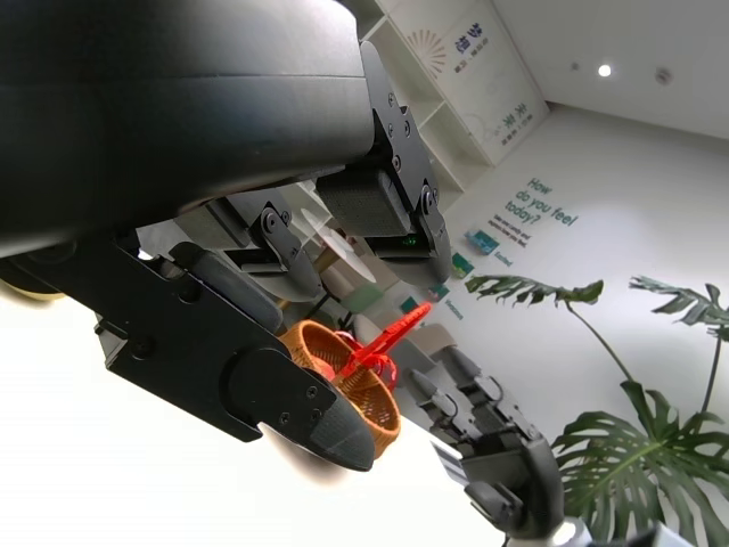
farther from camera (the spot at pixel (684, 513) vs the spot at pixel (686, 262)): The spot at pixel (686, 262)
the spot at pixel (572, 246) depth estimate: 3.11 m
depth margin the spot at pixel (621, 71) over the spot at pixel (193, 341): 2.88 m
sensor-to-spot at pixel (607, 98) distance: 3.28 m
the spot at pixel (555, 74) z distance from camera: 3.51 m
